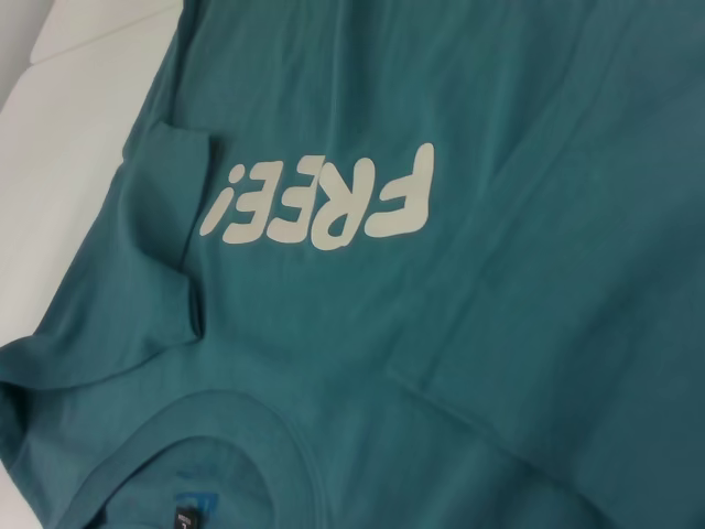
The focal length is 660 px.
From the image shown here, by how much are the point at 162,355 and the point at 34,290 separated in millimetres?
212

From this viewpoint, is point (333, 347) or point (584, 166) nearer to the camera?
point (584, 166)

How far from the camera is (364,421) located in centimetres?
28.2

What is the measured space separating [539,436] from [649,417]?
37 millimetres

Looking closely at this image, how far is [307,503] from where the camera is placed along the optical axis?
0.939 feet

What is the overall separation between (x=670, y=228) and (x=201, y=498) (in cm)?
24.5

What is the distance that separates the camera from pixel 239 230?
1.296 feet

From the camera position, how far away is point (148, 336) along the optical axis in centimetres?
39.9

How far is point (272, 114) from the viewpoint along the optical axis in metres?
0.425

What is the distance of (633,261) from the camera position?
0.769ft

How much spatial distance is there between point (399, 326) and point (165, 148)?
26.4cm

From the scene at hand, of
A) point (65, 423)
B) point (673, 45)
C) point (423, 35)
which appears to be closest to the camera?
point (673, 45)

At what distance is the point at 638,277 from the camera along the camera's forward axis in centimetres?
23.1

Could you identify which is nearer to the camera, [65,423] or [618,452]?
[618,452]

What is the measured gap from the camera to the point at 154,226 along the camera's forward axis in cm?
43.9

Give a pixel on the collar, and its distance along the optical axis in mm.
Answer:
(213, 416), 345 mm

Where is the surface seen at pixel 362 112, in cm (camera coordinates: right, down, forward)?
(0.2, -8.5, 36.6)

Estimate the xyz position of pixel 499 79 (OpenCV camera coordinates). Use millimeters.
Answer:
(65, -87, 312)
